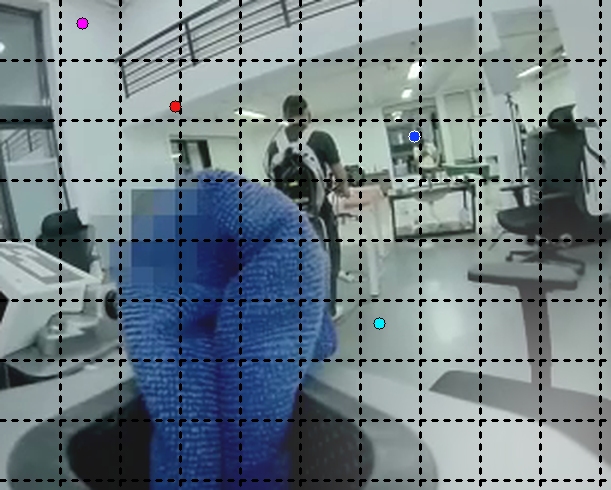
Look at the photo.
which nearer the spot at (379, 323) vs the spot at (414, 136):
the spot at (379, 323)
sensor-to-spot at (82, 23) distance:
3.28m
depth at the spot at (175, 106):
4.11m
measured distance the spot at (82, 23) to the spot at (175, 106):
2.35m
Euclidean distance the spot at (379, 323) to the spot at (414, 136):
6.65m
